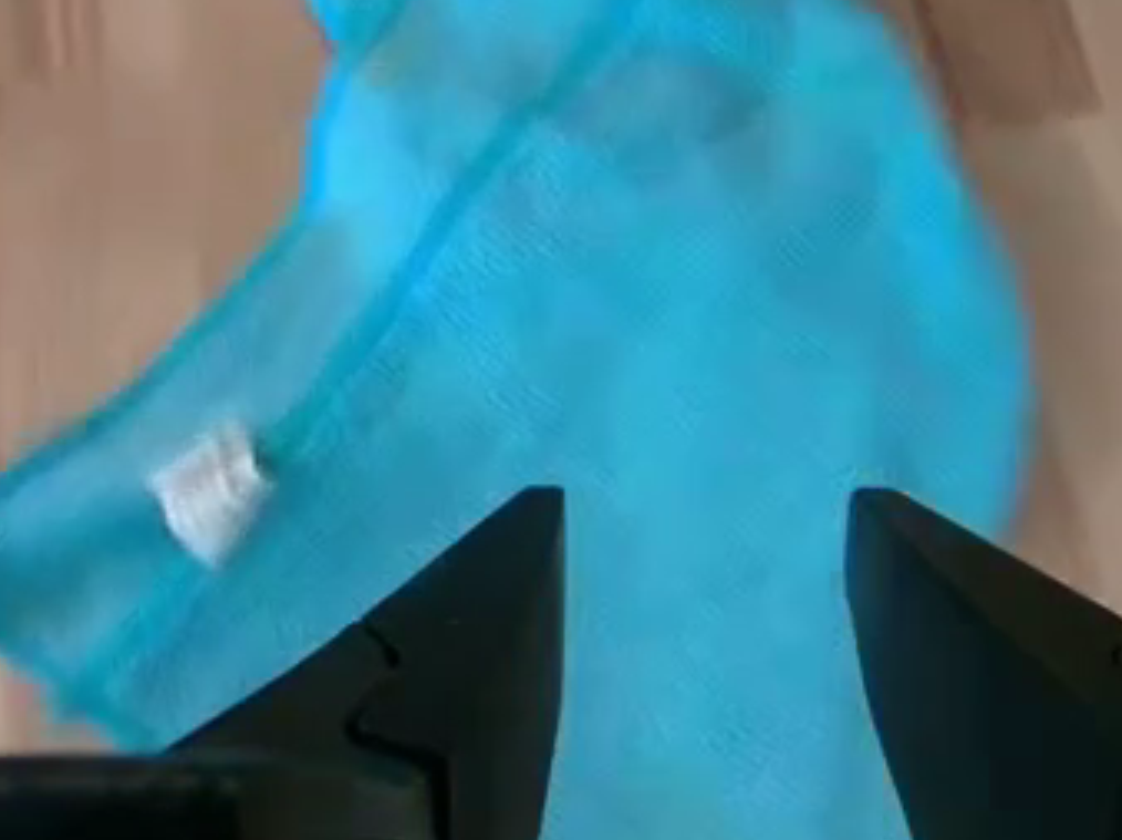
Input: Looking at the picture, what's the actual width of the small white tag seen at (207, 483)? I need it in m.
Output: 0.021
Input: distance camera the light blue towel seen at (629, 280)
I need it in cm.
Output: 22.9
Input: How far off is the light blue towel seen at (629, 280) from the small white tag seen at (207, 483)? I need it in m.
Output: 0.094
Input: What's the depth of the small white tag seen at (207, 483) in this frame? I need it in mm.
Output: 210
